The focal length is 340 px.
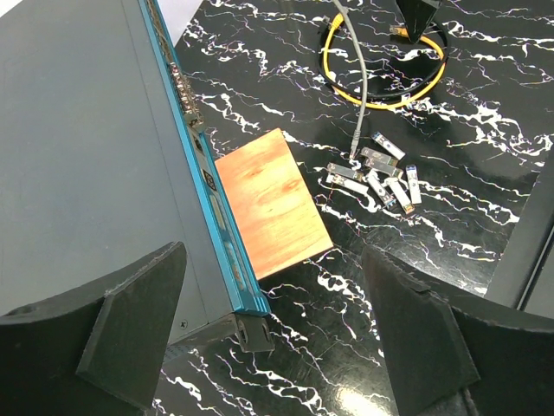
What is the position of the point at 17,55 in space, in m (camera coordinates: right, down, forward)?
(-0.270, -0.161, 0.346)

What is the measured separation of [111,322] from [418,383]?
8.5cm

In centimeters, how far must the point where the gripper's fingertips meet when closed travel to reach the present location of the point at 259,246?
38.0

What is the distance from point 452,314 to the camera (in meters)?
0.08

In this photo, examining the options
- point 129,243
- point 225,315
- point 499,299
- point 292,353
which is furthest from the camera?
point 292,353

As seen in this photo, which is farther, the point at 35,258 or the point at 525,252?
the point at 525,252

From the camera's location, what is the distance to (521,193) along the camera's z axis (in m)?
0.45

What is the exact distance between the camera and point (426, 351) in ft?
0.30

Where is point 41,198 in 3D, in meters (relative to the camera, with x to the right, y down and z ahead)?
(-0.182, -0.009, 0.258)

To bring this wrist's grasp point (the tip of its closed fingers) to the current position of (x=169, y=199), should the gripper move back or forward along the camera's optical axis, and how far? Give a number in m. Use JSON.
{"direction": "forward", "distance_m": 0.061}

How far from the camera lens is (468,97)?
1.651 ft

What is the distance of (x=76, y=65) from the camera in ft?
0.99

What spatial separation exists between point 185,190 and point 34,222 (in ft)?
0.45

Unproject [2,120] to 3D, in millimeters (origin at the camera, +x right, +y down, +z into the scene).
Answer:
(-261, -85, 316)

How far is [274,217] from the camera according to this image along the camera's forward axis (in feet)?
1.75

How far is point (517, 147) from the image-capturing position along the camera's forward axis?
465 mm

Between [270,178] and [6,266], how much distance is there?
1.219ft

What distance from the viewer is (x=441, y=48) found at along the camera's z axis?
535 mm

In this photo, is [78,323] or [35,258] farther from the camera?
[35,258]

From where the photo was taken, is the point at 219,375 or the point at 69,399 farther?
the point at 219,375

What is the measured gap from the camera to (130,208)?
0.723ft

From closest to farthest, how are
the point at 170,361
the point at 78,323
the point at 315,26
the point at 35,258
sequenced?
the point at 78,323, the point at 35,258, the point at 170,361, the point at 315,26

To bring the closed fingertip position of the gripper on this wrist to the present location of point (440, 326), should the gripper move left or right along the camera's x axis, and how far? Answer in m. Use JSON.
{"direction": "right", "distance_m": 0.042}

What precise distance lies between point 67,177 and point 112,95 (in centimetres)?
7.3

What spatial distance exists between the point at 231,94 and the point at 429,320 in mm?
615

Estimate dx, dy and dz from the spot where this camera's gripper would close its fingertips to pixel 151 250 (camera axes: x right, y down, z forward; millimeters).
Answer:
(-74, 4, 54)
